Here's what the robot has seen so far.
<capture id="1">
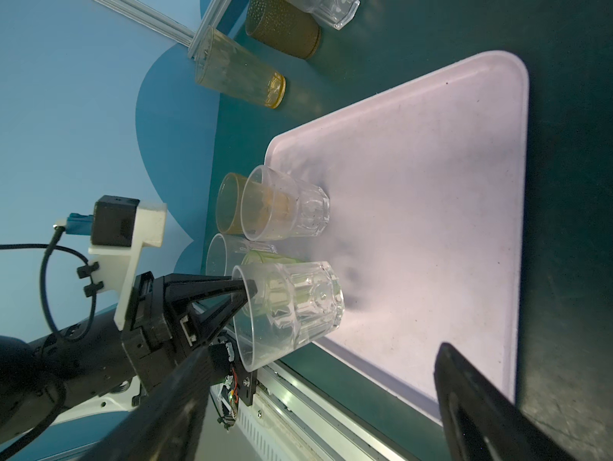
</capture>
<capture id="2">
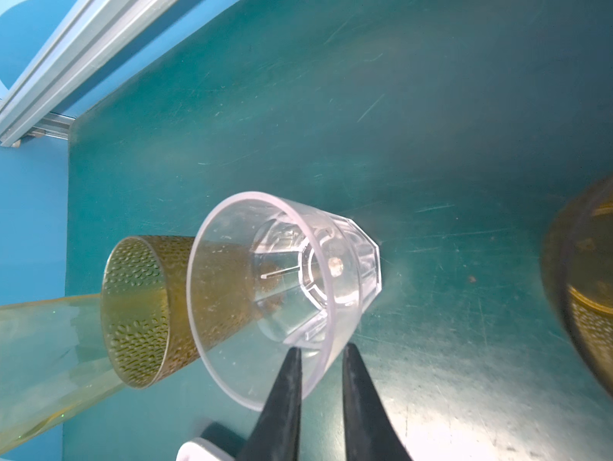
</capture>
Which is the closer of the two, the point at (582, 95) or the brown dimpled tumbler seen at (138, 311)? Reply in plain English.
The point at (582, 95) is nearer the lens.
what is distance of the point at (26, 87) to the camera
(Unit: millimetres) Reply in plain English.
About 316 millimeters from the camera.
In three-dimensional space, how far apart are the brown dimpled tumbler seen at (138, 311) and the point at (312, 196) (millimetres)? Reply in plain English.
Best guess: 134 millimeters.
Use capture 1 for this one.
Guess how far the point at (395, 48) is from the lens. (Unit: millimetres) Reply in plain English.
271 millimeters, roughly.
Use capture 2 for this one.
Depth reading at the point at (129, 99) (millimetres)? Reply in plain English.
Looks like 367 millimeters.
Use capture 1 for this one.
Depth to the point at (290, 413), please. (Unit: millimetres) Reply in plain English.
Looks like 372 millimeters.
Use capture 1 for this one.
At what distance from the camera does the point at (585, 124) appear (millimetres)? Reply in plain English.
Estimated at 152 millimeters.
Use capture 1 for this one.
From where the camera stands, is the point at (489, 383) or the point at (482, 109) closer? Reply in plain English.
The point at (489, 383) is nearer.
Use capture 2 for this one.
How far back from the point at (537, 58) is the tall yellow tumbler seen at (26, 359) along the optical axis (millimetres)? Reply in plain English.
40 millimeters more distance.
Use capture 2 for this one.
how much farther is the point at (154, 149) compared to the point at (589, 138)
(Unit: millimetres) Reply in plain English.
by 213 millimeters
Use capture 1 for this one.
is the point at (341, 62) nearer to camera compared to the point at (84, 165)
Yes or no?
yes
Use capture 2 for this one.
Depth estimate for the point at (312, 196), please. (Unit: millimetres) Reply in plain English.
Roughly 199 millimeters from the viewpoint.
